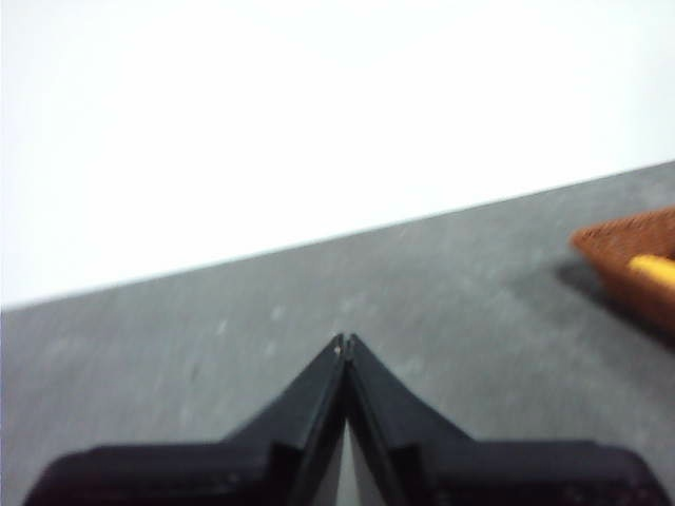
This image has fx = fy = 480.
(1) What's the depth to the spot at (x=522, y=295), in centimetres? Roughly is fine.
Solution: Roughly 56 cm from the viewpoint.
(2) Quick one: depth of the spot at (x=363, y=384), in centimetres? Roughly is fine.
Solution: 10 cm or so.
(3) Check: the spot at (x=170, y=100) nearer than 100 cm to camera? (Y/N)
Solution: Y
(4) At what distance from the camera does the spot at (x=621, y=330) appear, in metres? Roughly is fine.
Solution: Maybe 0.48 m.
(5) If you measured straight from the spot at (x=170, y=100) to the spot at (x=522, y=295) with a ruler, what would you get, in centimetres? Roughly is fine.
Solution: Close to 53 cm.
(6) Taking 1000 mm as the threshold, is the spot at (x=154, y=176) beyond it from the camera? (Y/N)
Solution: N
